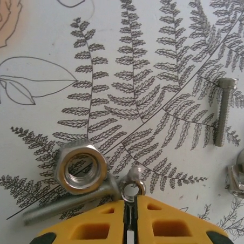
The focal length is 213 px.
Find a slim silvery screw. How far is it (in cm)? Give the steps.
Location: (222, 111)
Edge pixels: (222, 145), (227, 77)
Apparent size = √((227 − 222)² + (145 − 77)²) = 68 px
Actual size ≈ 3.4 cm
Depth = focal length × actual size ÷ apparent size = 213 × 3.4 ÷ 68 = 10.6 cm
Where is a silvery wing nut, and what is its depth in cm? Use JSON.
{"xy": [239, 183], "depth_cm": 11.6}
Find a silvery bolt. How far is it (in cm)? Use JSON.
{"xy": [58, 208], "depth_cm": 8.3}
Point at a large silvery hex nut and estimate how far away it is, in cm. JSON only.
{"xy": [81, 167], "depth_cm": 8.6}
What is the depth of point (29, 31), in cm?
7.2
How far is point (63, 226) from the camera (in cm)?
6.6
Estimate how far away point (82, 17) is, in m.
0.078
